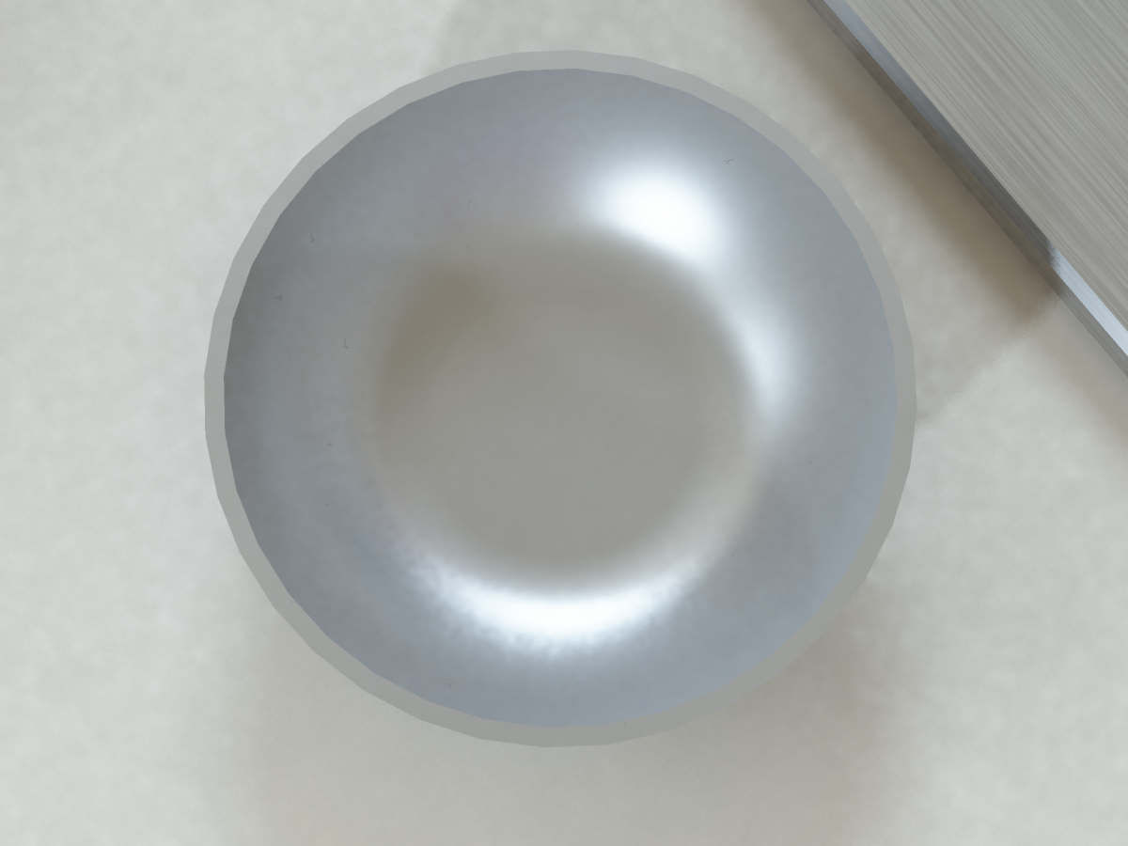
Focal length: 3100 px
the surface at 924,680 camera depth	49 centimetres
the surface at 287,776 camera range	49 centimetres
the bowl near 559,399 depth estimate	50 centimetres
